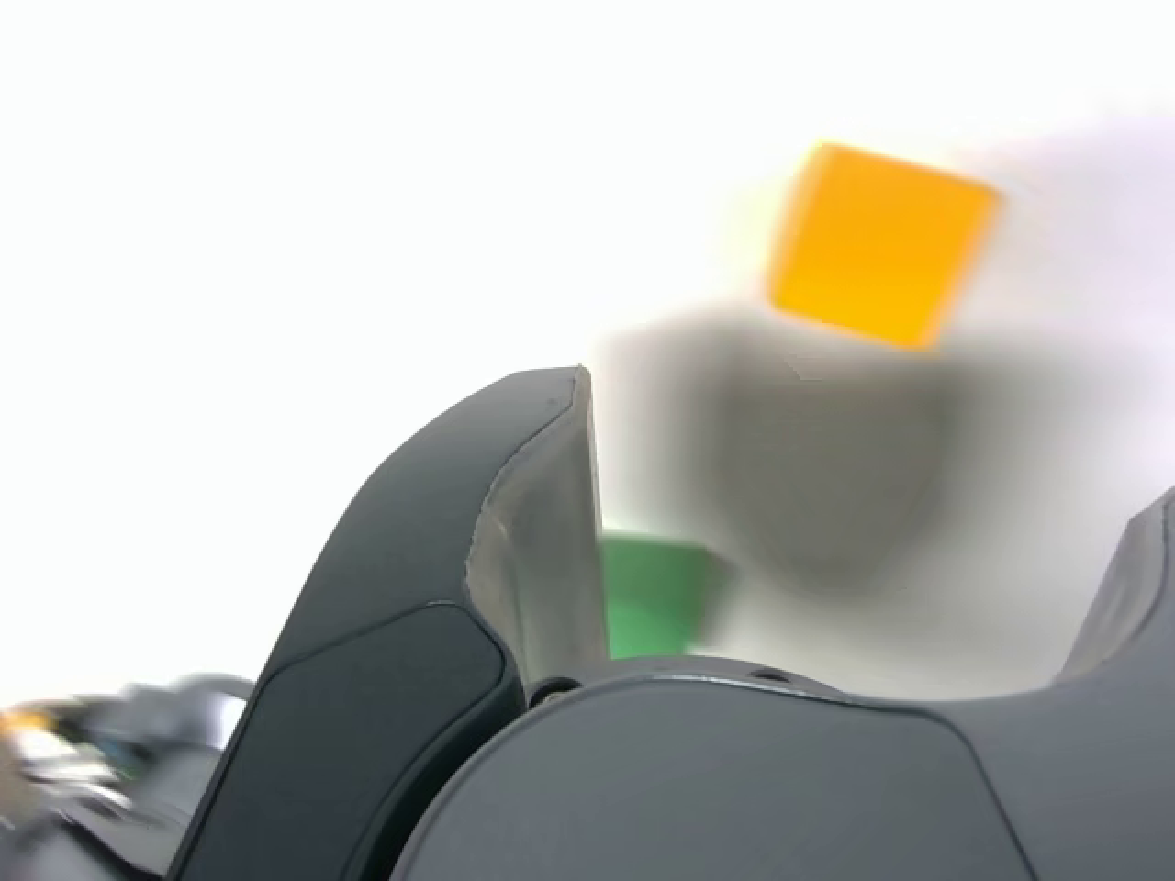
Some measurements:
Q: If a hook dragged the yellow cube @ column 884, row 234 horizontally until it lined up with the picture's centre, would it move left or right? Return JSON.
A: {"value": "left"}
Q: Drawing a vertical line through the green block @ column 654, row 579, how many of the yellow cube @ column 884, row 234 and the green block @ column 654, row 579 lie strictly to its left in the picture: one or none? Return JSON.
A: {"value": "none"}
